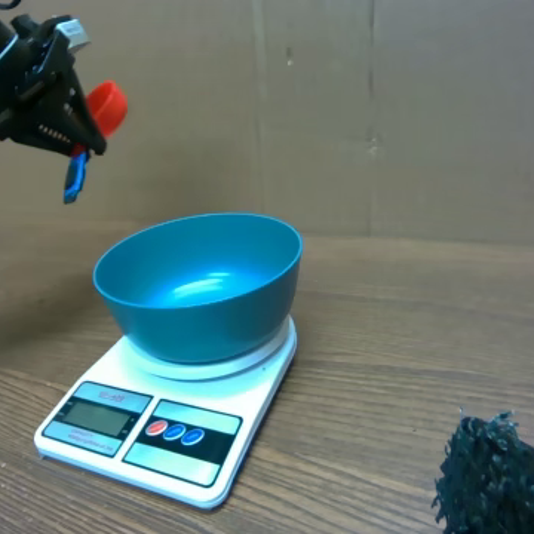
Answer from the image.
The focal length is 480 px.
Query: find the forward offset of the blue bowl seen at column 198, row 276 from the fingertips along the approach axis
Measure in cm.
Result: 34.8 centimeters
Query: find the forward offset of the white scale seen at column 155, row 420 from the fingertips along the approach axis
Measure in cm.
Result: 19.3 centimeters
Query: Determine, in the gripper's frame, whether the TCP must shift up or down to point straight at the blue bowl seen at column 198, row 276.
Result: down
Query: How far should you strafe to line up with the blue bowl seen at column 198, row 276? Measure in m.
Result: 0.022 meters left
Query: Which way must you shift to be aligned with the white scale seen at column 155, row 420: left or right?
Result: left
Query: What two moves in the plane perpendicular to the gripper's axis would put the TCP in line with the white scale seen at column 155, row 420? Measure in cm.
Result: 4.6 centimeters left and 17.1 centimeters down
